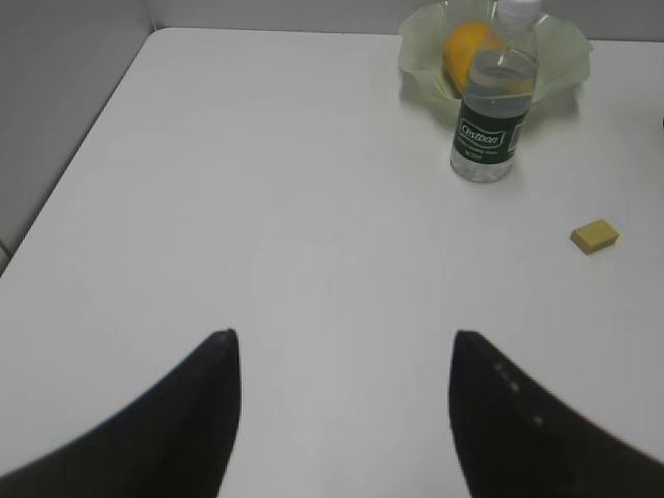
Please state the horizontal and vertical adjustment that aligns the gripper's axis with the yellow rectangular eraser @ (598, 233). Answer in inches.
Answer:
right by 8.7 inches; down by 3.4 inches
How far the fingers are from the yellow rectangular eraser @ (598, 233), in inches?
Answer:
15.1 inches
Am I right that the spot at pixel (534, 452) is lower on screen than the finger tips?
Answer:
yes
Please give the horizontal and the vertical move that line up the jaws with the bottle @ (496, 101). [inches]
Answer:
right by 5.2 inches; up by 0.8 inches
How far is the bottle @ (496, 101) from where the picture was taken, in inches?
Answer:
16.9 inches
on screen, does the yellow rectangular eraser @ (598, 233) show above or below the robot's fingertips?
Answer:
above
